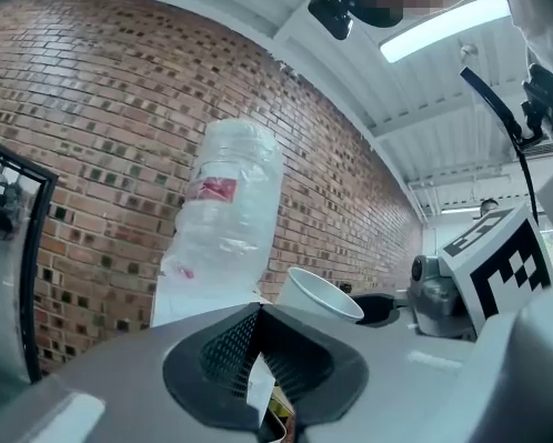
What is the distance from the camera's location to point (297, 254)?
932 mm

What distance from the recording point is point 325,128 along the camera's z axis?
122.6 centimetres

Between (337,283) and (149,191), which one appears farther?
(337,283)

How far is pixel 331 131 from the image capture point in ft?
4.166

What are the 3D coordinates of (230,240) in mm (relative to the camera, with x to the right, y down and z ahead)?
(-92, 38, 323)

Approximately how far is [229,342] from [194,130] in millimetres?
796

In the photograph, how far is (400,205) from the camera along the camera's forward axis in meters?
2.335

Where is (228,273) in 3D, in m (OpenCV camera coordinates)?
(-0.100, 0.110, 0.330)

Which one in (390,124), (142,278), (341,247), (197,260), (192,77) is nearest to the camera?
(197,260)

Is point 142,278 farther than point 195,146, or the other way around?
point 195,146

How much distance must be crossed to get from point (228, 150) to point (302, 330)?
1.234ft

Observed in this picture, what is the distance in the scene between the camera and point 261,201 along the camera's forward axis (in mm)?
375

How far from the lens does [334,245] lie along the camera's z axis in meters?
1.158

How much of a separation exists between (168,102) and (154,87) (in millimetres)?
111

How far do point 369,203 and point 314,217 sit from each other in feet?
2.836

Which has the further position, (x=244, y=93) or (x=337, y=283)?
(x=337, y=283)

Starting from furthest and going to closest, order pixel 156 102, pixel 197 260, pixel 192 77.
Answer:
pixel 192 77
pixel 156 102
pixel 197 260

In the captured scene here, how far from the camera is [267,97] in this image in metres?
0.893

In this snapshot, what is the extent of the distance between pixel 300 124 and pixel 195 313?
3.854ft

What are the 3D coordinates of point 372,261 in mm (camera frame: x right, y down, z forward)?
(969, 392, 1558)

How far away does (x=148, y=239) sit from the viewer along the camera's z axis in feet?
1.643

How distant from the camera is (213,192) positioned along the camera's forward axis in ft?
1.085

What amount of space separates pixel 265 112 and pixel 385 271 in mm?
2063
